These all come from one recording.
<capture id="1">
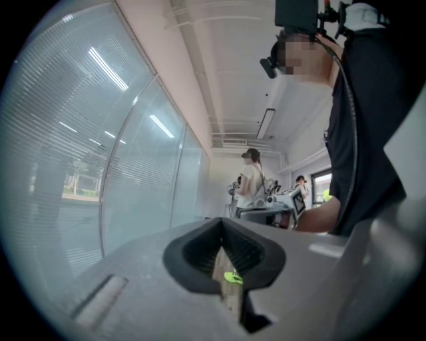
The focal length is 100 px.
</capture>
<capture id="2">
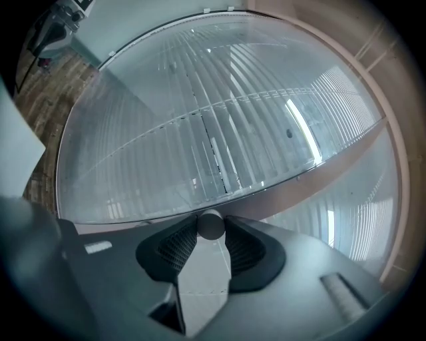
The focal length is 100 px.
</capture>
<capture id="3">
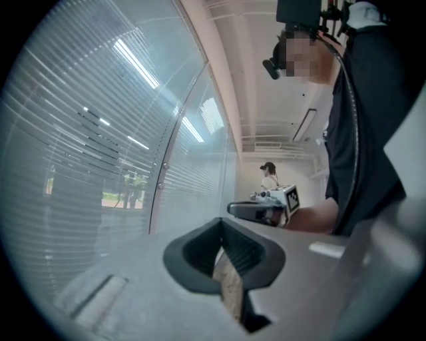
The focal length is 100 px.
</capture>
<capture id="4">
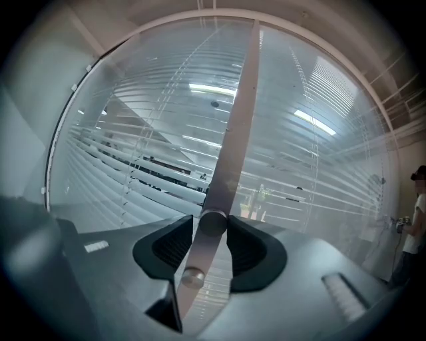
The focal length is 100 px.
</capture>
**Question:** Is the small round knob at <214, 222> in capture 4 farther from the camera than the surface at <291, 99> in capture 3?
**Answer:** no

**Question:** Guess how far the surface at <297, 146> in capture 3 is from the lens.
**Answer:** around 307 centimetres

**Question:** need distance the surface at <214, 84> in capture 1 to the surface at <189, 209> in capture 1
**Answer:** around 307 centimetres

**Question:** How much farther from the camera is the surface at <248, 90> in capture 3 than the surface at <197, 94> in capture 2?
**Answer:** 186 centimetres

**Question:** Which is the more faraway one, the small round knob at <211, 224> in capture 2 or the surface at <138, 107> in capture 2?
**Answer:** the surface at <138, 107> in capture 2

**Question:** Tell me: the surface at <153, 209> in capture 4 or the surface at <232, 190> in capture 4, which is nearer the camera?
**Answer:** the surface at <232, 190> in capture 4

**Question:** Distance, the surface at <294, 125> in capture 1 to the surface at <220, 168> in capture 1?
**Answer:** around 310 centimetres

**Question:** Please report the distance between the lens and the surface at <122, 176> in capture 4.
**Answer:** around 17 centimetres

